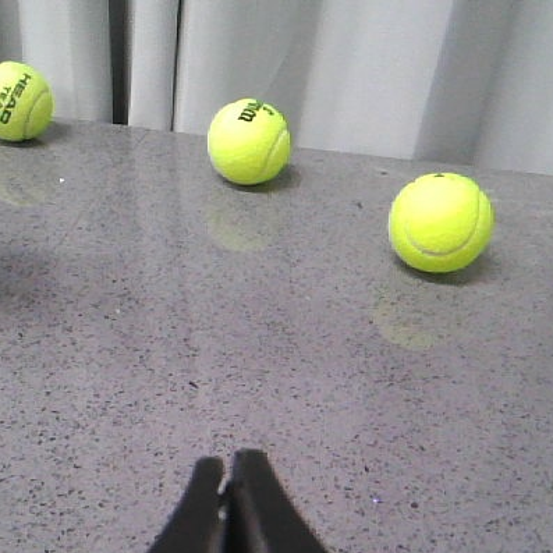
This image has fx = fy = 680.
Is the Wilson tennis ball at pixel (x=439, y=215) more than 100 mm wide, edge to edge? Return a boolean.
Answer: false
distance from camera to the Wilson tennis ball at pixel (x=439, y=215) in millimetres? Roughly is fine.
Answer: about 441 mm
